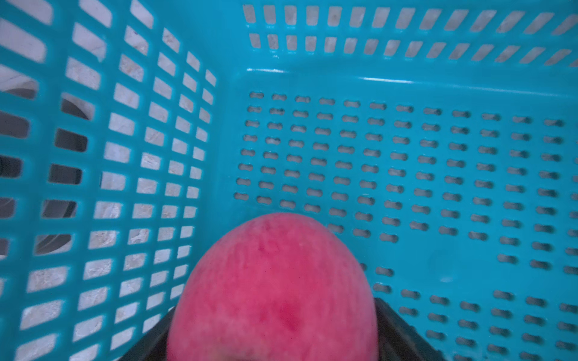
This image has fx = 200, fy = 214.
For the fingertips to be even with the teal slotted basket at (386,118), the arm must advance 2.6 inches.
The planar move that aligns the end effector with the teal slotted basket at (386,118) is 2.5 inches to the right and 2.7 inches up.
